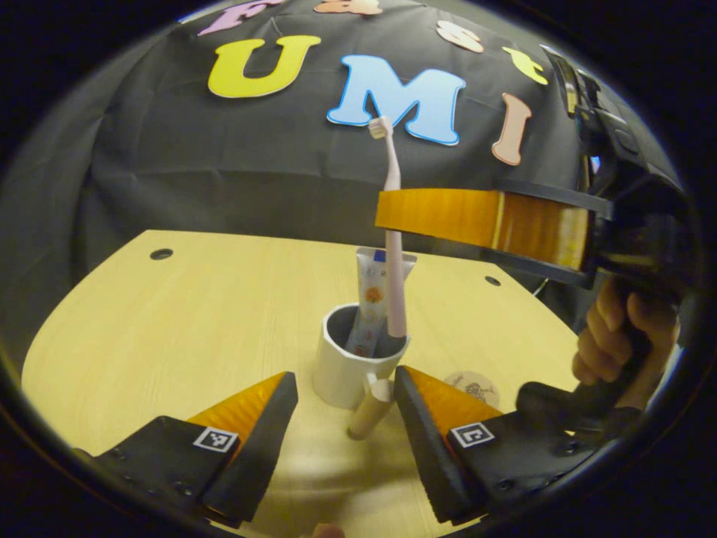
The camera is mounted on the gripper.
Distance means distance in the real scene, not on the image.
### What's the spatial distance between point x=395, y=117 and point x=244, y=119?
0.416 metres

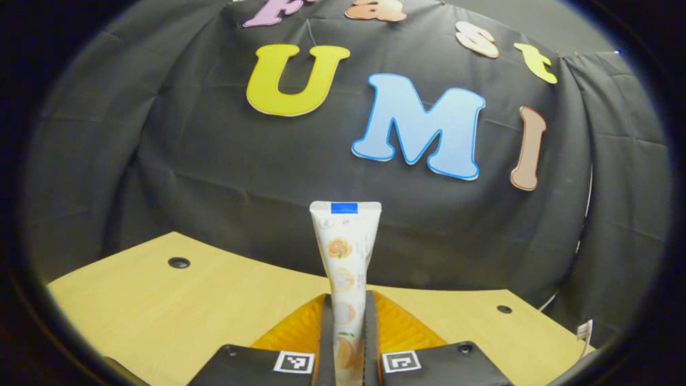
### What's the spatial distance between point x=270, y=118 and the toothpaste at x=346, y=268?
0.616 metres

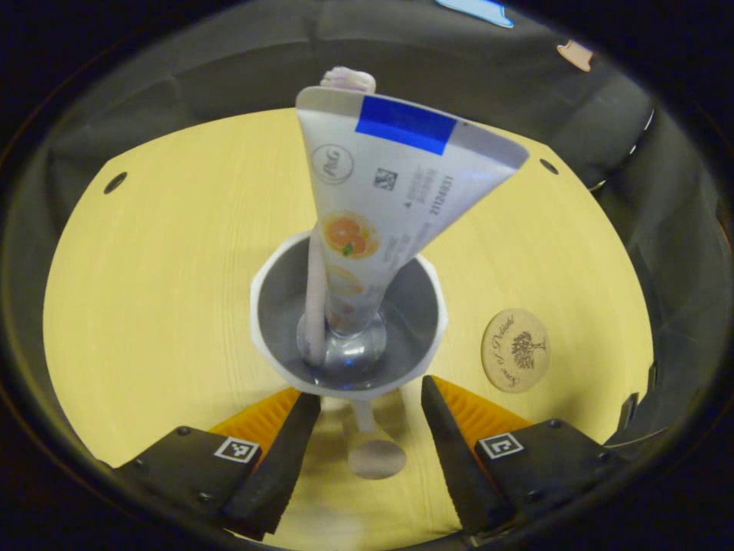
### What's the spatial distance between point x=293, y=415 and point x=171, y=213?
0.269 metres

